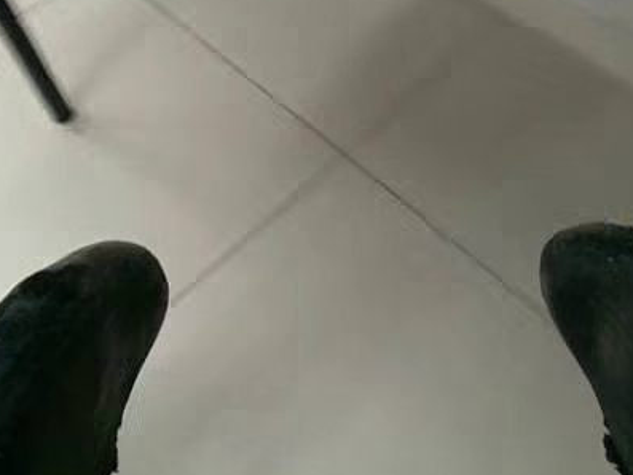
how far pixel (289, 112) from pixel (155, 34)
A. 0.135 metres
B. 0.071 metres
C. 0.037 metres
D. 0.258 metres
D.
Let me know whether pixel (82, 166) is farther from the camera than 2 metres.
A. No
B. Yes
A.
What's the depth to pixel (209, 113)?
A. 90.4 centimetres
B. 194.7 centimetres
A.
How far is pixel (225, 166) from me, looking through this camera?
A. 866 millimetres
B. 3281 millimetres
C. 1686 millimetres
A.
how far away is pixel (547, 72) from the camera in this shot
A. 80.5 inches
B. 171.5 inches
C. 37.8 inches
C.
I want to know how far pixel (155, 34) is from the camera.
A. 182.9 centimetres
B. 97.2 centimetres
B.
